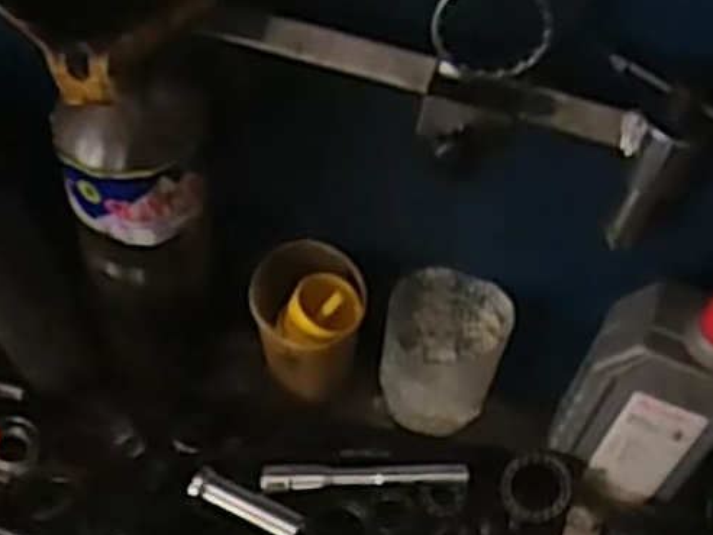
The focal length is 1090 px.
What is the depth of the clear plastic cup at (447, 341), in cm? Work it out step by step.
Edge pixels: (444, 267), (444, 437)
Actual span ≈ 10.5 cm
Span in the image = 437 - 267 = 170 px
Depth = focal length * actual span / span in the image = 1090 * 10.5 / 170 = 67.3 cm
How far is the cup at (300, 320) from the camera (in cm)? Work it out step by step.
Edge pixels: (307, 239), (307, 401)
Actual span ≈ 9.9 cm
Span in the image = 401 - 239 = 162 px
Depth = focal length * actual span / span in the image = 1090 * 9.9 / 162 = 66.6 cm
